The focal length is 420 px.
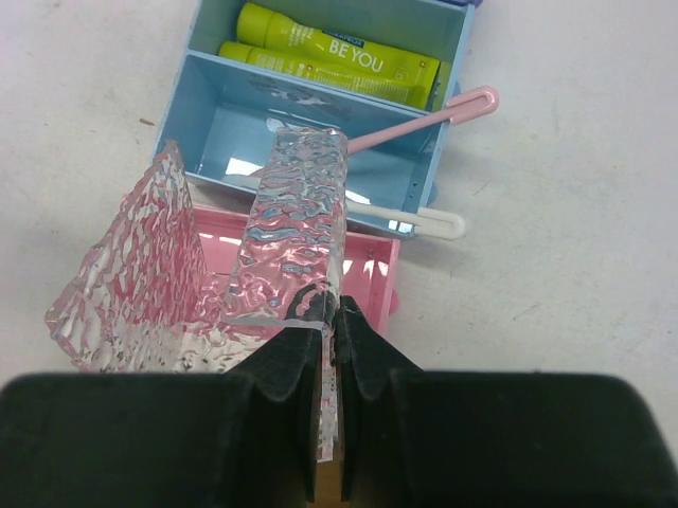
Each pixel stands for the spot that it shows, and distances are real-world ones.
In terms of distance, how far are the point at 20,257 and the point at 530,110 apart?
1.352 feet

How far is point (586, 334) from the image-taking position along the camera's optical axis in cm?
31.2

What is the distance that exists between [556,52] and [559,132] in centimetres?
6.7

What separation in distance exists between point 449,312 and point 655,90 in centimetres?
24.4

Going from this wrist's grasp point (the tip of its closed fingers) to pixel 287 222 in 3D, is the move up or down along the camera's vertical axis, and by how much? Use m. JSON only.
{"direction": "up", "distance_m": 0.028}

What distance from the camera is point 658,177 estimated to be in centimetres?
32.4

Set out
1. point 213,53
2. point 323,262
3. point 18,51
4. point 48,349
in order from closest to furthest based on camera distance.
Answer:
point 323,262 < point 213,53 < point 48,349 < point 18,51

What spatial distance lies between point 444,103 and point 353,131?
0.245 ft

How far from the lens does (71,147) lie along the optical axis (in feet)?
1.060

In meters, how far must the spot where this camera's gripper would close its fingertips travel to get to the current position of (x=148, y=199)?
0.080

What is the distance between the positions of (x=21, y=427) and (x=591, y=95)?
40.0cm

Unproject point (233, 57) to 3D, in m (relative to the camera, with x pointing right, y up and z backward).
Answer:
(-0.073, 0.138, -0.294)

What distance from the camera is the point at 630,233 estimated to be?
12.58 inches

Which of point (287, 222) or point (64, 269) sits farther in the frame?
point (64, 269)

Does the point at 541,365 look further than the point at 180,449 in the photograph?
Yes

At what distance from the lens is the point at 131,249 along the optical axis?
0.483ft

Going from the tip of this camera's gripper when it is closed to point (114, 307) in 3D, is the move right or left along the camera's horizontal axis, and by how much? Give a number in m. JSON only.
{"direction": "left", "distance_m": 0.072}

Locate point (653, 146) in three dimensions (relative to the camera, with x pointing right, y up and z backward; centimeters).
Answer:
(25.0, 8.4, -32.6)

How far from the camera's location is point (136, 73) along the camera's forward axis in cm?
32.9

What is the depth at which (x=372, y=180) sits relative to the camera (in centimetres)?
31.7

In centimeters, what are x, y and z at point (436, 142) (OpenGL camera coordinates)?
(5.9, 6.5, -24.4)

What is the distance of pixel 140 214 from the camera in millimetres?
153

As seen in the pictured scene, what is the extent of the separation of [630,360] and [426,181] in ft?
0.721

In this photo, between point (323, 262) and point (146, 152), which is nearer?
point (323, 262)

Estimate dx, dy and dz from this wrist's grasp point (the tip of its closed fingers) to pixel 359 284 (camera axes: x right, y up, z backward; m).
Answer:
(0.020, -0.005, -0.161)

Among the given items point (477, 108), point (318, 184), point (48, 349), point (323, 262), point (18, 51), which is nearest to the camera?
point (323, 262)

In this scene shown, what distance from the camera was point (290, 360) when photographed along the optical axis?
8.6 cm
